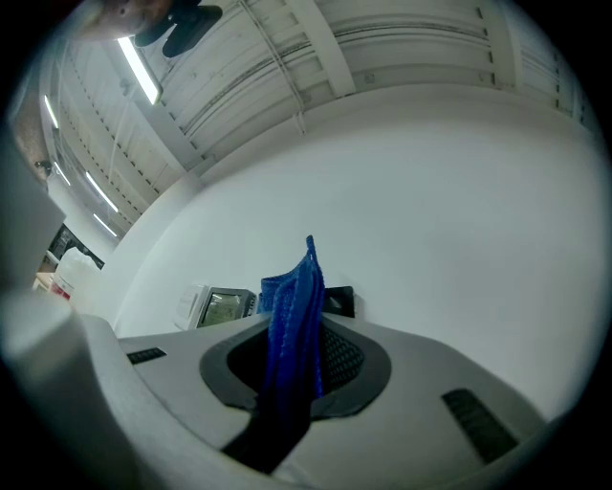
<question>Compute the depth of the point at <184, 171> in camera coordinates. Answer in cm.</question>
<answer>approx. 129.5 cm</answer>
<question>Looking from the camera, how much further away is the point at <222, 288> than the panel at <341, 300>? Answer in cm.</question>
<answer>approx. 7.2 cm</answer>
